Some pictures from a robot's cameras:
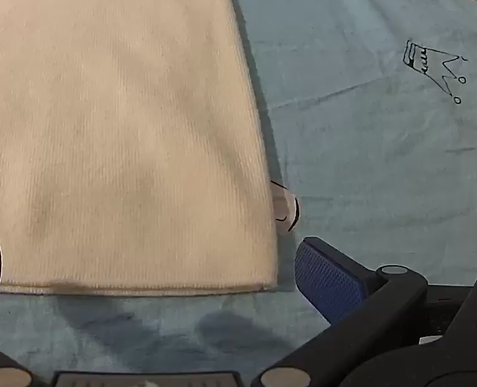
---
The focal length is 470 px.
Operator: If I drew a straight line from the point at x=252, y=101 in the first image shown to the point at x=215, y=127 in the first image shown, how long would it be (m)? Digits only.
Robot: 0.033
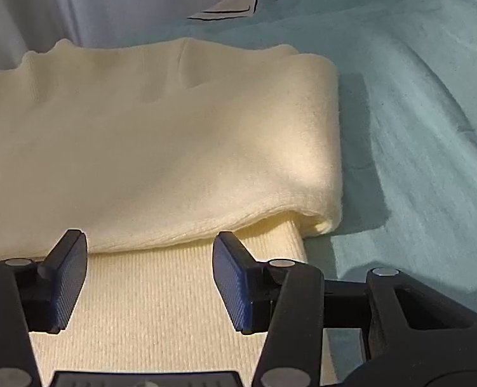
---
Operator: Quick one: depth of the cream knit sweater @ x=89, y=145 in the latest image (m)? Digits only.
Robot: 0.297
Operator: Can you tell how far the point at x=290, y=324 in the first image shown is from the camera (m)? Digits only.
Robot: 0.244
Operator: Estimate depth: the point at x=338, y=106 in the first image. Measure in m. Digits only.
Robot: 0.320
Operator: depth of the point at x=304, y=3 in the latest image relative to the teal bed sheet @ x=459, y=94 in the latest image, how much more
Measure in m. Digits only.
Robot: 0.135
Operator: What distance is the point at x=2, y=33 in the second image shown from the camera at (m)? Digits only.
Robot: 0.445
